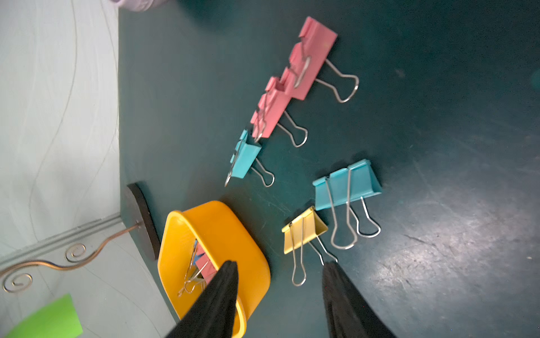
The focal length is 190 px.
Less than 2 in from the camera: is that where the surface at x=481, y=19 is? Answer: No
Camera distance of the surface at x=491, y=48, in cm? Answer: 10.0
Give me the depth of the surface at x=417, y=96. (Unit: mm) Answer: 123
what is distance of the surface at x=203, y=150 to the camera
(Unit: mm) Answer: 285
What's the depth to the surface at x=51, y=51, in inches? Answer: 13.5
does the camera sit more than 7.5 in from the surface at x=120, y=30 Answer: Yes
